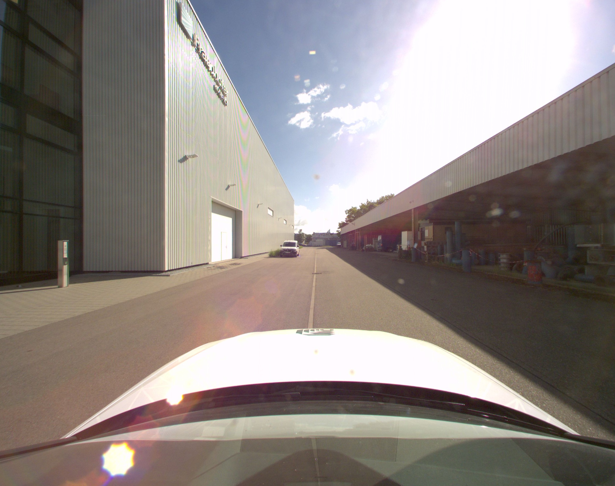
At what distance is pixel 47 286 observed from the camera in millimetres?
7846

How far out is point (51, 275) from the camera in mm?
9388

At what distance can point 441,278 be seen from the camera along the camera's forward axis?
8.82 meters

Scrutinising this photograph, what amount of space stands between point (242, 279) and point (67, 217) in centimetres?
894

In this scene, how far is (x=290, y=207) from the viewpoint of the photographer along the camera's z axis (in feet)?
202

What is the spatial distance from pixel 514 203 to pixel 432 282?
1986cm

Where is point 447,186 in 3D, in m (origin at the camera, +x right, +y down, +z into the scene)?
(7.60, -3.04, 12.88)

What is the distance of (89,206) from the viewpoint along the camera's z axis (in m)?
10.7

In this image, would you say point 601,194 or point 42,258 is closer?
point 42,258

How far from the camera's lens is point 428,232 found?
1935cm

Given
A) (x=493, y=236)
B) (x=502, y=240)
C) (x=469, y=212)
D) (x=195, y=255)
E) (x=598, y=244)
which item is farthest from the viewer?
(x=469, y=212)

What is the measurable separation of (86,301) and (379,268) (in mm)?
11591

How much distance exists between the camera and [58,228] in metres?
10.7

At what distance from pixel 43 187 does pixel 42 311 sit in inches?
382

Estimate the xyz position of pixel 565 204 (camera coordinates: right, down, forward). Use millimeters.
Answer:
(21739, -3148, 19715)

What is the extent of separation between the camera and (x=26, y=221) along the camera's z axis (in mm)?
10673

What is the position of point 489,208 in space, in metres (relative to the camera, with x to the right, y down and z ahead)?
(18.61, -3.37, 24.09)

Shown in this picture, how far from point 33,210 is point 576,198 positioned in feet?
112

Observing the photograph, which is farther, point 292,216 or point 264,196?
point 292,216

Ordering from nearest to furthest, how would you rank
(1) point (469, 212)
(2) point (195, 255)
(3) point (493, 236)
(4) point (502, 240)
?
(2) point (195, 255) < (4) point (502, 240) < (3) point (493, 236) < (1) point (469, 212)

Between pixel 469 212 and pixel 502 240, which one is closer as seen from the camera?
pixel 502 240

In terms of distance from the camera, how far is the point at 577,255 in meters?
8.70

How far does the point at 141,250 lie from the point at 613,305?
50.4ft
